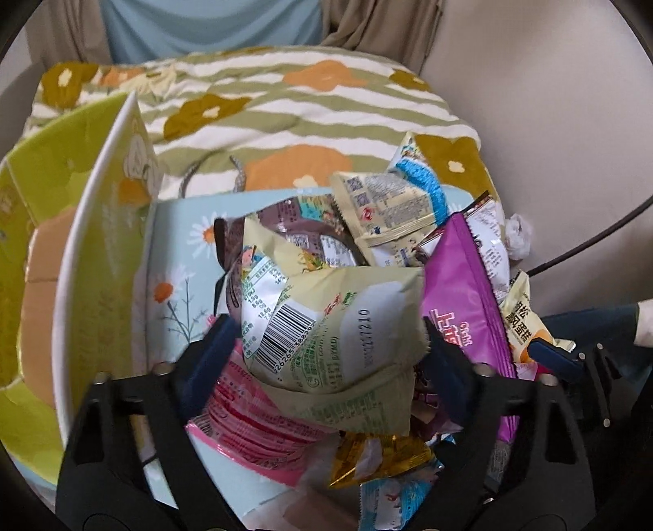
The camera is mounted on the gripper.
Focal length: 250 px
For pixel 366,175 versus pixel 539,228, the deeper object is pixel 539,228.
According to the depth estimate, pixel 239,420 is 4 inches from the camera.
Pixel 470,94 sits 31 inches from the camera.
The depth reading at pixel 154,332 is 7 inches.
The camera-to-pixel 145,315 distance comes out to 7 inches.
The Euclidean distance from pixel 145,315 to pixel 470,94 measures 48 inches.
